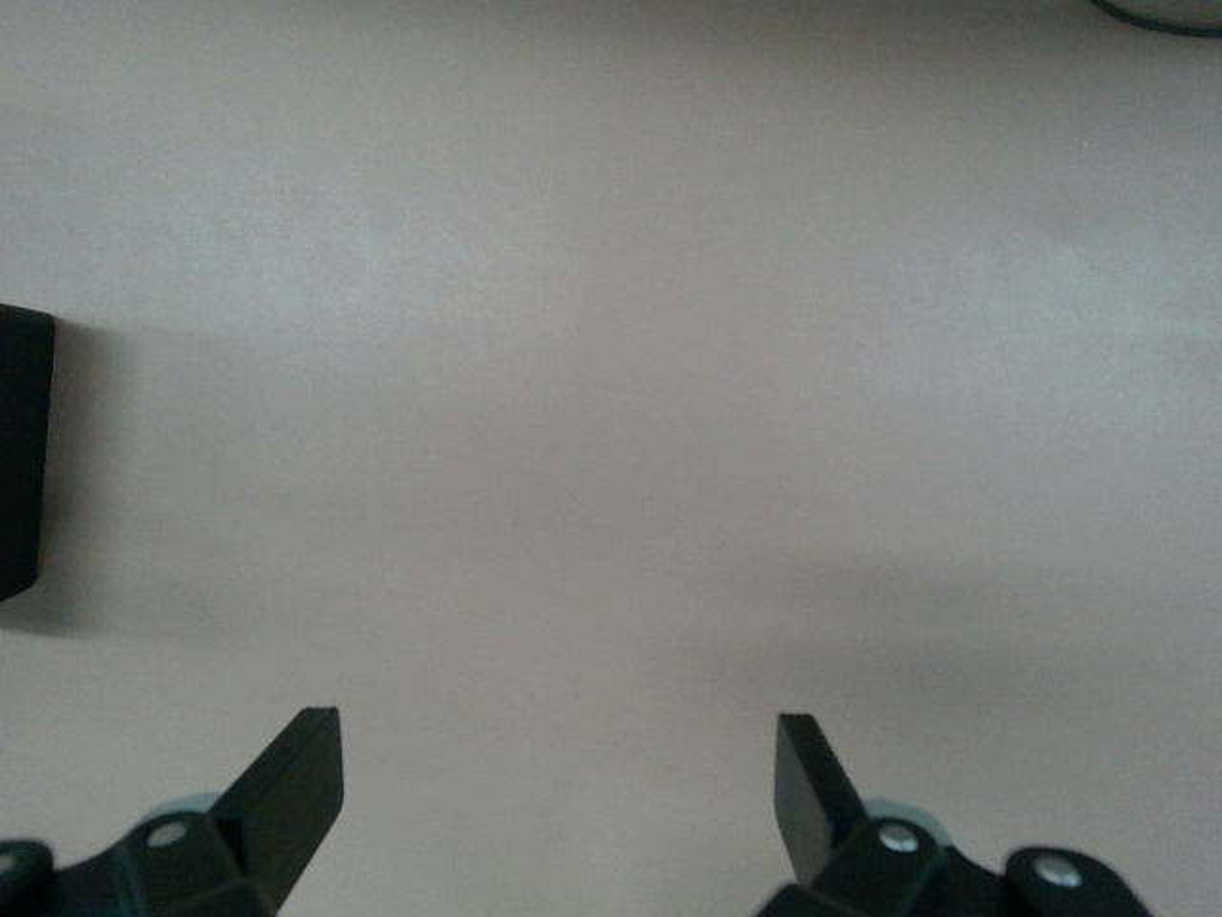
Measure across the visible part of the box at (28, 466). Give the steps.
Actual span ≈ 22.0 cm
Edge pixels: (28, 310), (28, 589)
Apparent span = 589 - 310 = 279 px
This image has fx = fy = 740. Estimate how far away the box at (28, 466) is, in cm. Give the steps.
Depth = focal length · actual span / apparent span = 740 · 22.0 / 279 = 58.4 cm
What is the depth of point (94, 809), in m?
0.614
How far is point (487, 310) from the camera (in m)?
0.572
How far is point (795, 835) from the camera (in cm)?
13.0
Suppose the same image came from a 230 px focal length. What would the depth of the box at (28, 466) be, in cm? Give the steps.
Depth = focal length · actual span / apparent span = 230 · 22.0 / 279 = 18.1 cm
